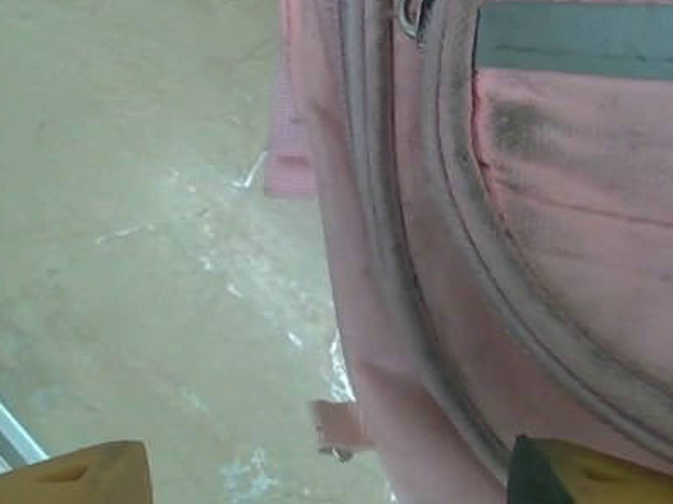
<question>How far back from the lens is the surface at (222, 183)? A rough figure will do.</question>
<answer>about 8 inches</answer>
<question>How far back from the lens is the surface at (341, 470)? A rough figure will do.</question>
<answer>about 8 inches</answer>
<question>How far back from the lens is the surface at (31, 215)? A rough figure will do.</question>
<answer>about 9 inches</answer>
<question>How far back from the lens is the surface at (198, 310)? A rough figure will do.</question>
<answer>about 8 inches</answer>
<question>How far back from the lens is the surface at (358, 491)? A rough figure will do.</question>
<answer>about 8 inches</answer>
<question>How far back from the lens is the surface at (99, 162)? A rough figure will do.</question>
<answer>about 9 inches</answer>
